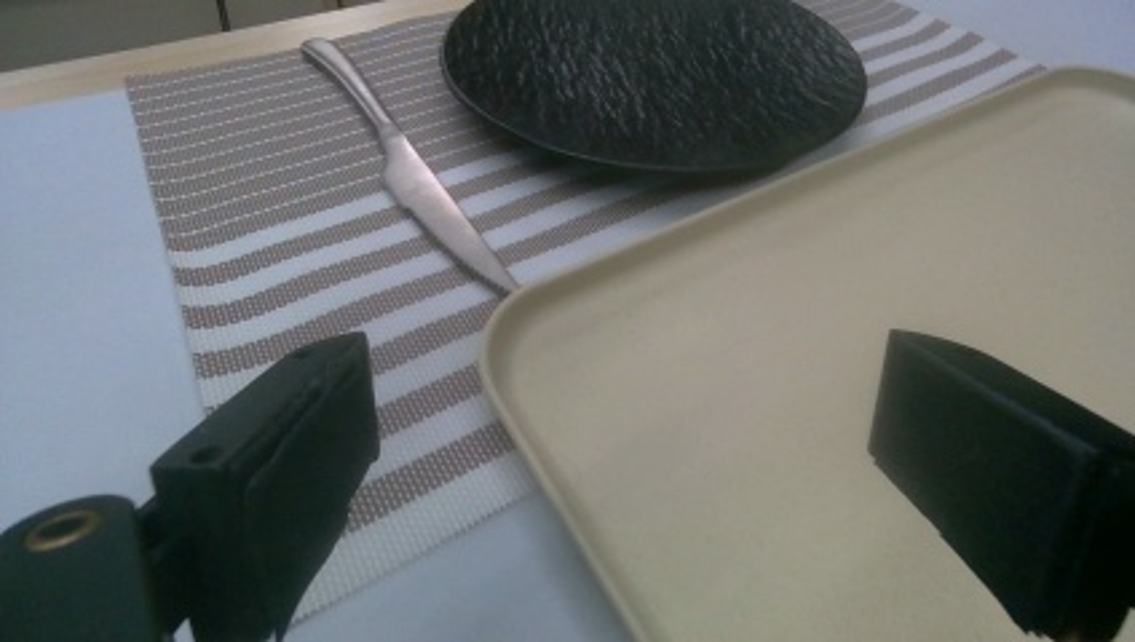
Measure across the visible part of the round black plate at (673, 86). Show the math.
Actual size ≈ 19.3 cm
Opposite edges: (451, 85), (865, 85)
Apparent size = 865 - 451 = 414 px
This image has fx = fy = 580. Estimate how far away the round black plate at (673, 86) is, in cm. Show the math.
Depth = focal length · actual size / apparent size = 580 · 19.3 / 414 = 27.0 cm
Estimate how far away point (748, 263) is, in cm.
22.1
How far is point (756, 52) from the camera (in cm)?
31.3
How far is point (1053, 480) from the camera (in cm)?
6.3
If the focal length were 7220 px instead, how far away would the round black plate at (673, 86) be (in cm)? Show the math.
Depth = focal length · actual size / apparent size = 7220 · 19.3 / 414 = 336.6 cm
